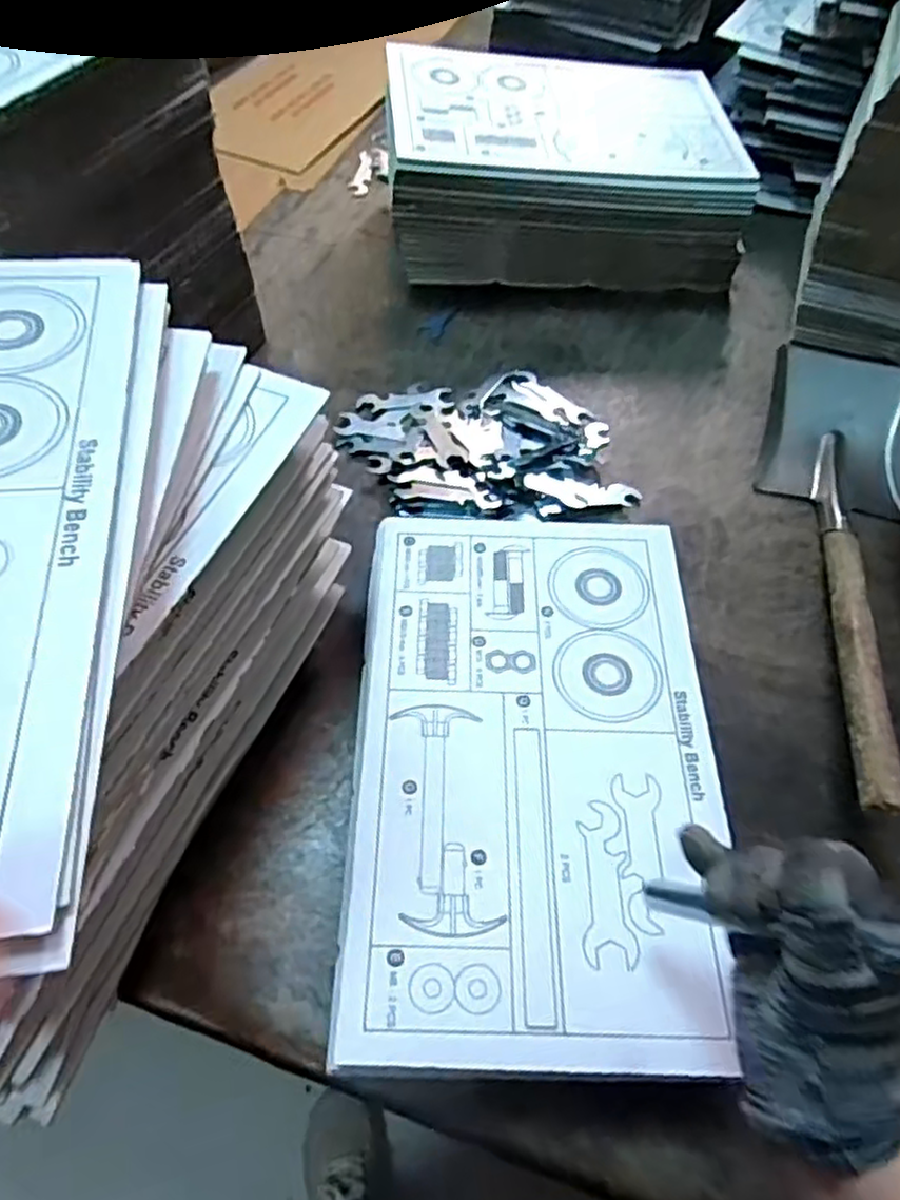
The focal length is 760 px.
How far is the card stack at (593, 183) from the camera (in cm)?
86.5
